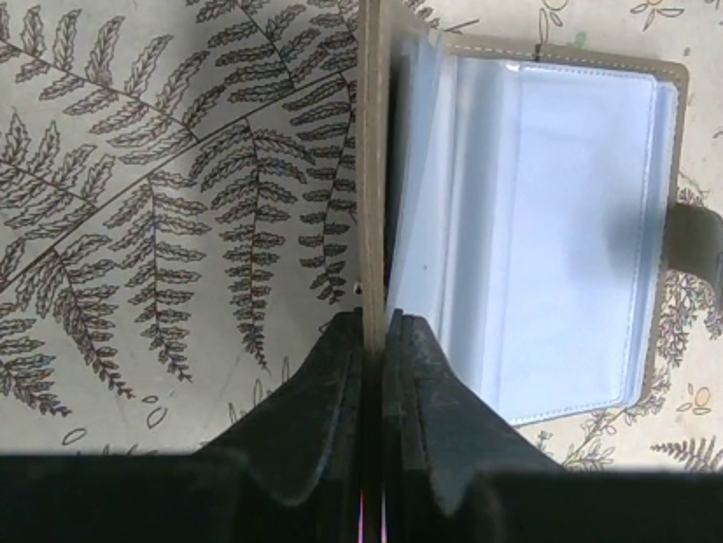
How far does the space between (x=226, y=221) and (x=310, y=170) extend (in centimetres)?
2.3

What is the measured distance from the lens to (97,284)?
0.154m

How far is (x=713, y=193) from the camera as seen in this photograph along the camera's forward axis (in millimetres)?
244

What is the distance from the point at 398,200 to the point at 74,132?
0.065m

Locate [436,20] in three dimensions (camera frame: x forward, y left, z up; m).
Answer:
(0.180, -0.018, 0.061)

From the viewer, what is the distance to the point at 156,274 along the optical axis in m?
0.160

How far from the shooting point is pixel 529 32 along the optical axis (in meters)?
0.194

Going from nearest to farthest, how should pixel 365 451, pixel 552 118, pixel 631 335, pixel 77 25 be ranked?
pixel 365 451
pixel 77 25
pixel 552 118
pixel 631 335

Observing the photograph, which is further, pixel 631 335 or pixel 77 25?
pixel 631 335

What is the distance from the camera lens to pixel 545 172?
0.198m

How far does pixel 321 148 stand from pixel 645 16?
0.110m

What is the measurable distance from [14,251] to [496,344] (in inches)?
4.74

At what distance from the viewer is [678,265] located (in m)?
0.222

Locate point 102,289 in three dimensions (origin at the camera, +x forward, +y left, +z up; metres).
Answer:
(0.155, 0.052, -0.004)

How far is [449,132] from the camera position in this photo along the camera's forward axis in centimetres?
18.4

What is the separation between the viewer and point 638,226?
0.218 m

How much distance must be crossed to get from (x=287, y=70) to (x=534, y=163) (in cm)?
7.1

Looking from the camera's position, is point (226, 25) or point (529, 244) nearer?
point (226, 25)

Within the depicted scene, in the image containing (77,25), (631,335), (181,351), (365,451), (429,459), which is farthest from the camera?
(631,335)

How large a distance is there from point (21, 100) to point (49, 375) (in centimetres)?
5.4

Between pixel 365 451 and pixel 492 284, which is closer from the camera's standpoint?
pixel 365 451

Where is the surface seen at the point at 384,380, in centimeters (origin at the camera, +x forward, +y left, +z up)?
(10.6, -0.3, -1.5)

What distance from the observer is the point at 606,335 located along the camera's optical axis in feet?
0.729
